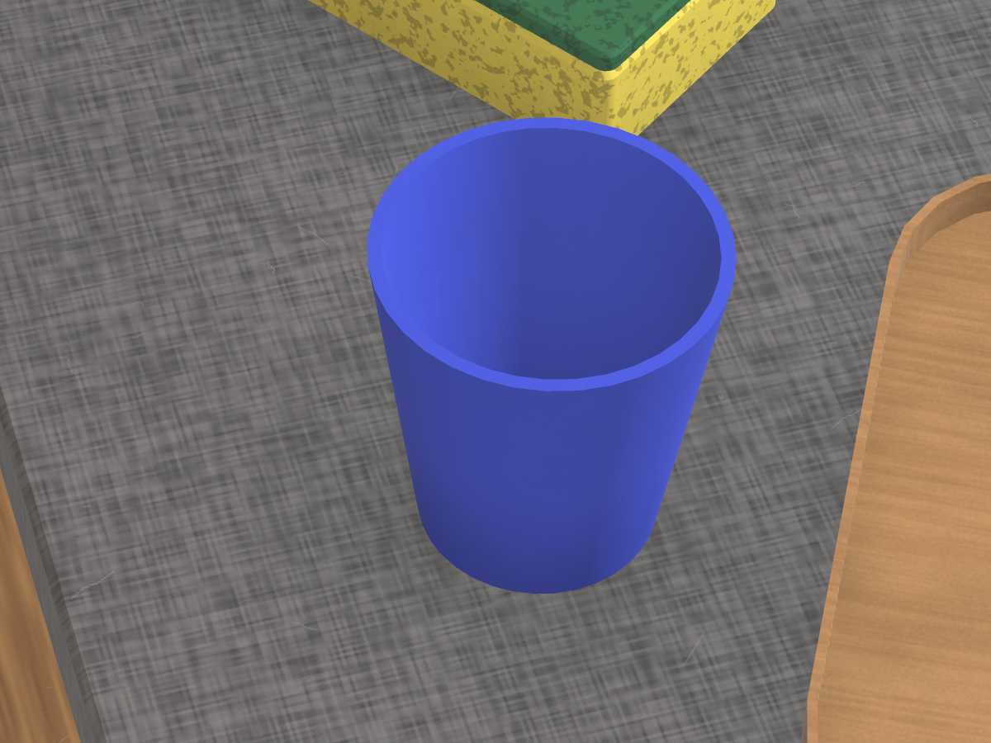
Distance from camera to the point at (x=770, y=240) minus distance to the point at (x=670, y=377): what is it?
The gap is 12.3 cm.
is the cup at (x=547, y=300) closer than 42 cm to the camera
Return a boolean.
False
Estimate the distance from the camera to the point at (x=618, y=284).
Around 85.0 cm.
